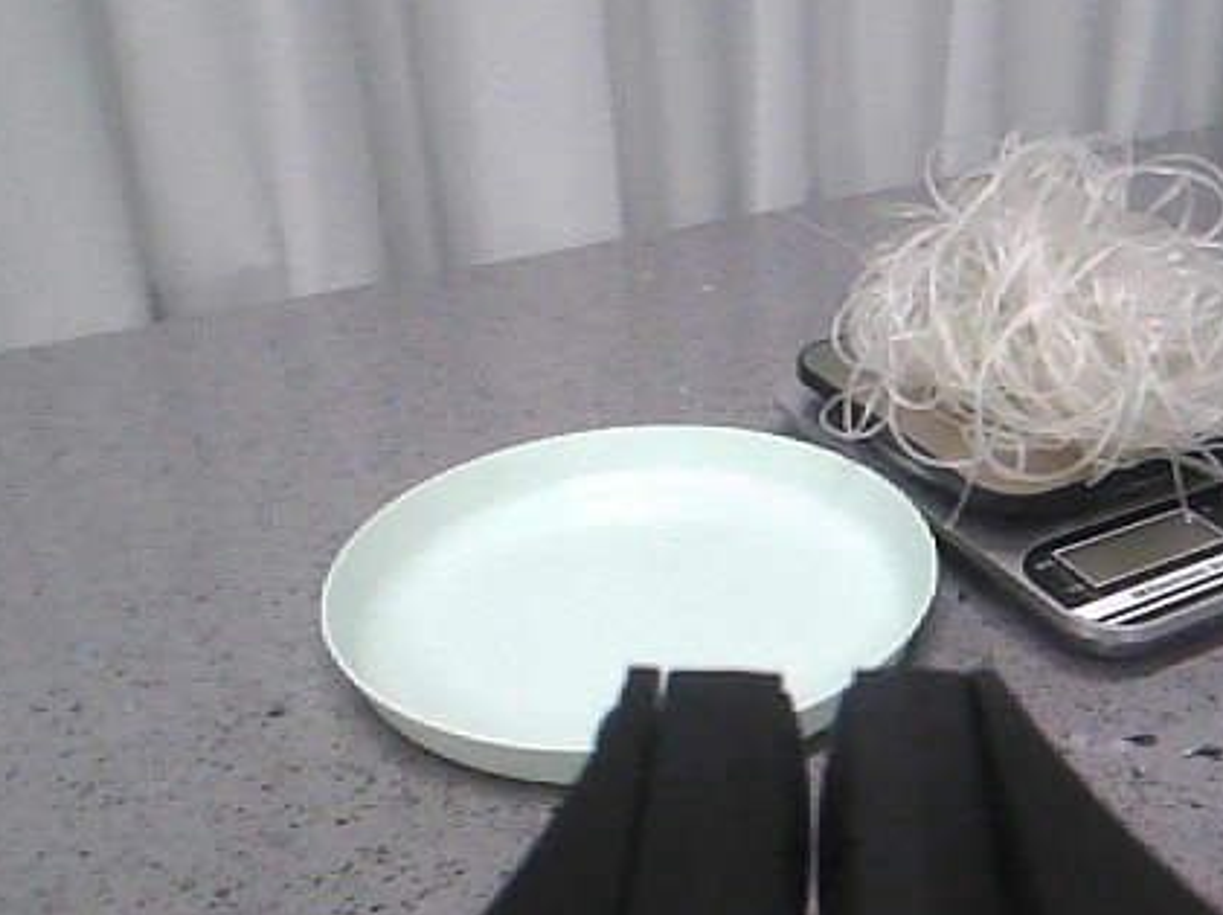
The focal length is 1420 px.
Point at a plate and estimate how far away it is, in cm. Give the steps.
Position in the image: (492, 602)
Endpoints: (333, 653), (929, 537)
Apparent size = sqrt((929 - 333)**2 + (653 - 537)**2) = 607 px
True size ~ 17.8 cm
Distance = focal length * true size / apparent size = 1420 * 17.8 / 607 = 41.6 cm
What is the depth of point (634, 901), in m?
0.084
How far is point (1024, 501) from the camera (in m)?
0.438
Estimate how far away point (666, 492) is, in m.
0.504
